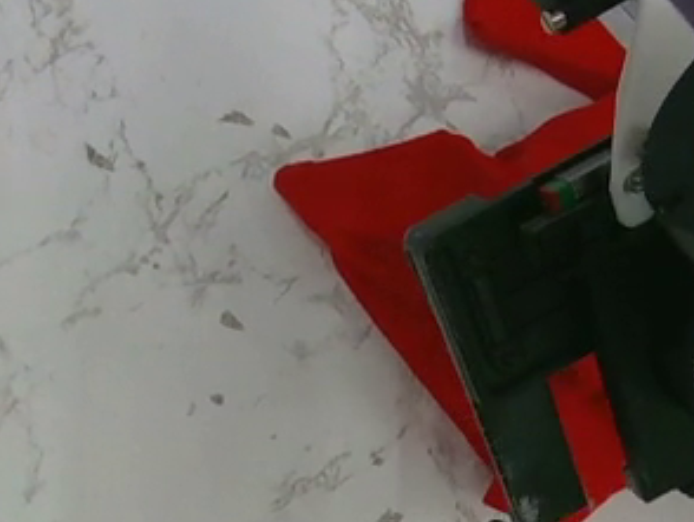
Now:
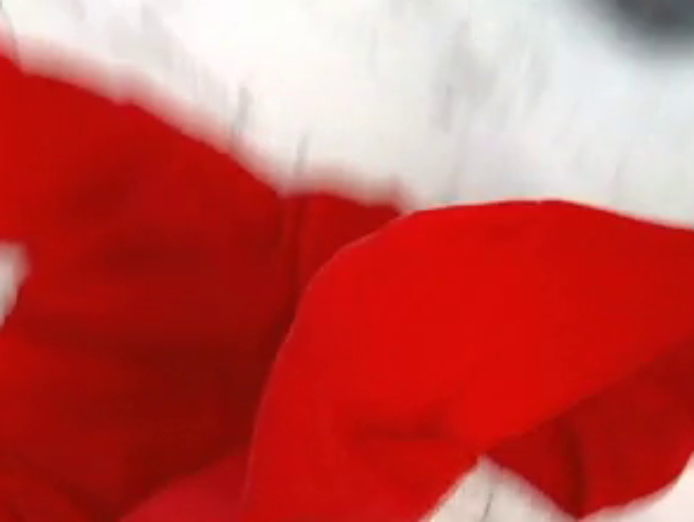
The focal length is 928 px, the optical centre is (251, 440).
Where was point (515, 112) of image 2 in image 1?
out of view
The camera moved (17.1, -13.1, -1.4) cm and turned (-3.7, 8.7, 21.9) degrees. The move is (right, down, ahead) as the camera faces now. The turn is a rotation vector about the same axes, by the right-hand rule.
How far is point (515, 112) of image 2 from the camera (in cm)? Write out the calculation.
Same point in image 1: out of view, so can't triangulate
Depth by eye ≈ 57.2 cm
